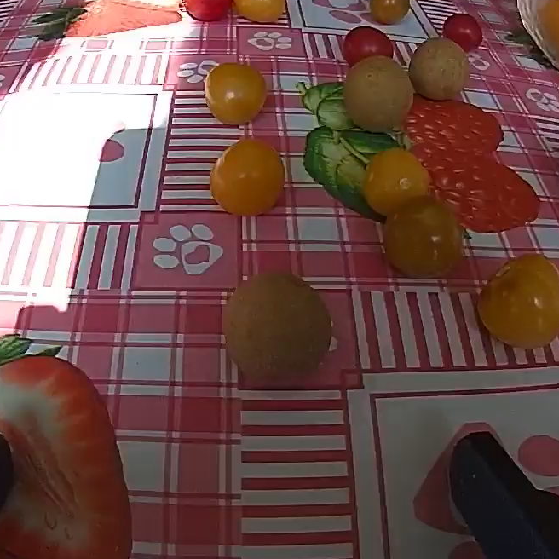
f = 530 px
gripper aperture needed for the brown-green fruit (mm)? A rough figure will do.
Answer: Probably around 24 millimetres.
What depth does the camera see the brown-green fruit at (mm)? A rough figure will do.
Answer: The depth is 115 millimetres.
